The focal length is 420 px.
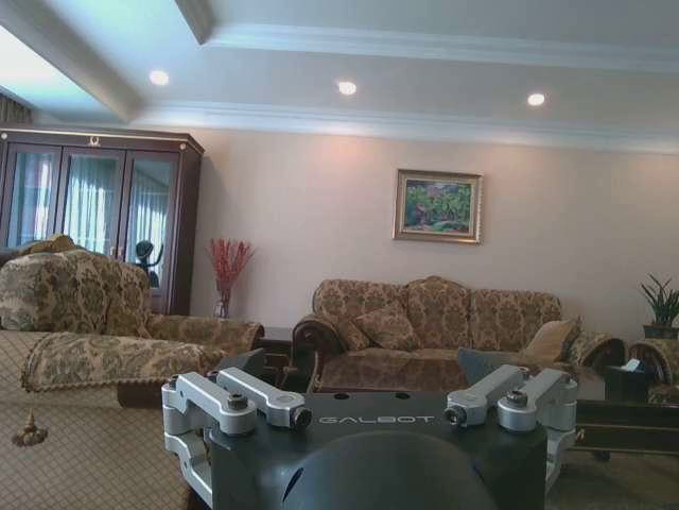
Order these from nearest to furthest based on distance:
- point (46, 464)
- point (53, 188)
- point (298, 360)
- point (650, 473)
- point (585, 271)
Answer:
1. point (46, 464)
2. point (650, 473)
3. point (298, 360)
4. point (53, 188)
5. point (585, 271)

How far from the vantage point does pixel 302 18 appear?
274.3cm

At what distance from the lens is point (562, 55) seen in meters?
2.878

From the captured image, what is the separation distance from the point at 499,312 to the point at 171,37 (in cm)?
320.0

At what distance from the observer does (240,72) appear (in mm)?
3284

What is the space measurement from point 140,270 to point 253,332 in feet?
2.260

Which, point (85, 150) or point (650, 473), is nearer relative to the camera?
point (650, 473)

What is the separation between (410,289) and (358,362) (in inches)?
39.63

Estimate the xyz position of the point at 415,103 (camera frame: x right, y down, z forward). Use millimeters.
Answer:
(636, -1379, 3656)

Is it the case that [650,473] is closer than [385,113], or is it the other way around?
[650,473]

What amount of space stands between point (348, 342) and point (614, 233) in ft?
9.089

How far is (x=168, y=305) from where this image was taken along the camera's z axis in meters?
3.341

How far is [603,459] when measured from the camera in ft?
7.406

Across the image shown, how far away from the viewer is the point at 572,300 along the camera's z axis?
12.478ft

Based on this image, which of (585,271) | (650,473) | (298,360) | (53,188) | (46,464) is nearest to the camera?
(46,464)

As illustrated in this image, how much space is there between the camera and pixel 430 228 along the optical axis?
3.823 metres

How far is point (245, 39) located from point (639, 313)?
4.038m

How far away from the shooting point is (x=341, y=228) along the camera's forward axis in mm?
3820

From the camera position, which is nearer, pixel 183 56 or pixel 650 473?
pixel 650 473

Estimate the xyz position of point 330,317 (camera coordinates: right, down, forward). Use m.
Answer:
(-0.087, 0.402, 3.013)

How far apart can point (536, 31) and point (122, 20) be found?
8.867 ft

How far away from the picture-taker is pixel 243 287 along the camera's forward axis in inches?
148.30

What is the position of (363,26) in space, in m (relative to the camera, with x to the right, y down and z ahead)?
(0.138, -1.575, 2.789)
